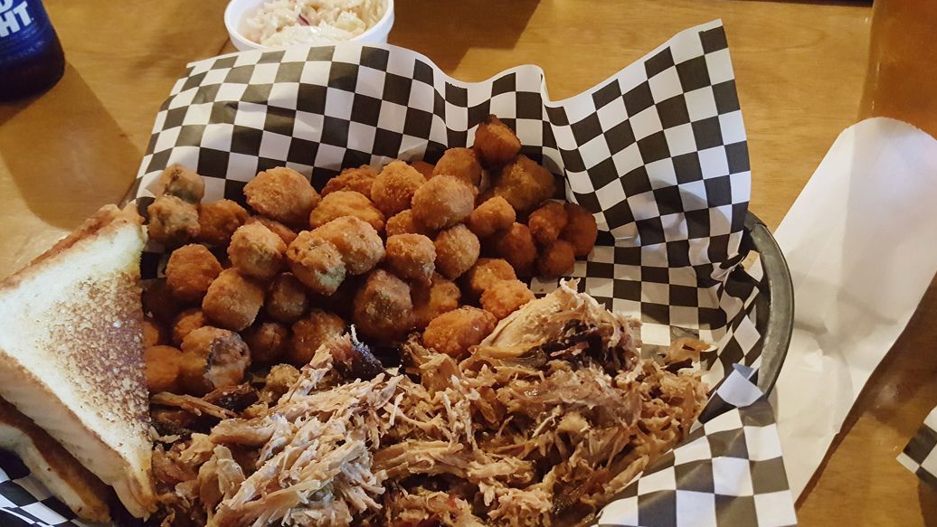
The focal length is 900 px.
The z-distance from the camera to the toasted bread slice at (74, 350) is 31.3 centimeters.
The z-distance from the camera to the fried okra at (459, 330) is 33.9 centimeters.
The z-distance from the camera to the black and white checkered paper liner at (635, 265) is 38.7 centimeters.
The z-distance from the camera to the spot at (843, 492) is 31.5 centimeters.
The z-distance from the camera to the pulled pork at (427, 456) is 29.5 centimeters.
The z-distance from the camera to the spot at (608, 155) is 38.1 centimeters.
